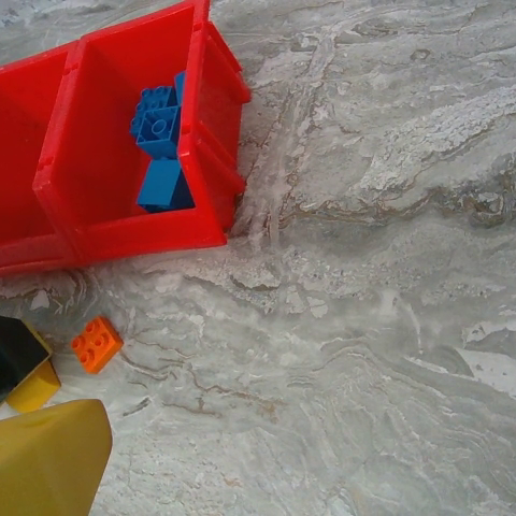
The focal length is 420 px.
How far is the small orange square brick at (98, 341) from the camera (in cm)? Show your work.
Real size ≈ 3.5 cm
Opposite edges: (80, 361), (113, 326)
Size in the image = √((113 − 80)² + (361 − 326)²) = 48 px
Depth = focal length × real size / size in the image = 420 × 3.5 / 48 = 30.6 cm
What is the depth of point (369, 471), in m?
0.233
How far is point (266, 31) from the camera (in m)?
0.386
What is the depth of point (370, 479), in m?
0.231
